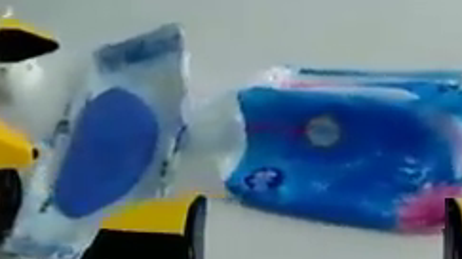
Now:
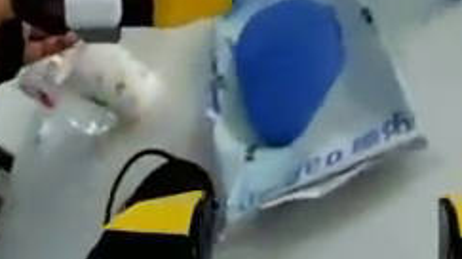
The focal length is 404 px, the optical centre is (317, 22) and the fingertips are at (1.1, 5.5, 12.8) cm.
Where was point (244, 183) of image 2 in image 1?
[29, 226]
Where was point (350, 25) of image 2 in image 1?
[157, 159]
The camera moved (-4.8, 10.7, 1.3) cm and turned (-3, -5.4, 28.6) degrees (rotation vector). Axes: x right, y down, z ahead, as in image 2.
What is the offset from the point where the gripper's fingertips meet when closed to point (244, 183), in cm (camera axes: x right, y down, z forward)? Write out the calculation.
Match in image 1: (29, 226)
Lens distortion: too large to triangulate
Depth by eye ≈ 19.6 cm
Right of the camera ≈ -3.8 cm
Down from the camera ≈ 8.4 cm
From the fingertips = (right, down, depth) − fingertips = (-3.8, 8.4, 19.6) − (1.1, 5.5, 12.8) = (-4.9, 2.9, 6.8) cm
If I closed now, would that point be between the fingertips? no
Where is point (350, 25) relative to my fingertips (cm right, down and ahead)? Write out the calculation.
Match in image 1: (157, 159)
Lens distortion: too large to triangulate
Depth by eye ≈ 22.4 cm
Right of the camera = (x − centre x) × depth / focal length = (350 − 317) × 22.4 / 404 = 1.8 cm
Down from the camera = (y − centre y) × depth / focal length = (25 − 22) × 22.4 / 404 = 0.2 cm
From the fingertips = (right, down, depth) − fingertips = (1.8, 0.2, 22.4) − (1.1, 5.5, 12.8) = (0.7, -5.3, 9.6) cm
If I closed now, would that point be between the fingertips? no
